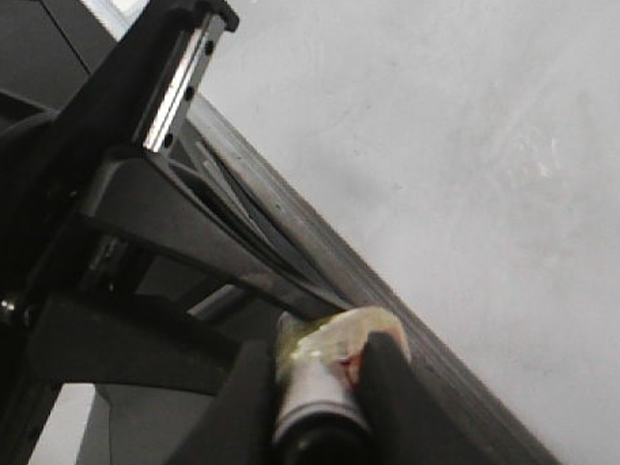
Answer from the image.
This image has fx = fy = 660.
When you look at this photo, can you tell me which of the two, the surface at (370, 68) or the surface at (596, 154), is positioned farther away from the camera that took it?
the surface at (370, 68)
Is it more than 570 millimetres from the camera to the surface at (544, 110)?
no
Give me the range from the camera to the surface at (86, 299). [mm]
about 166 millimetres
Is the camera more than 500 millimetres away from the surface at (581, 74)?
no
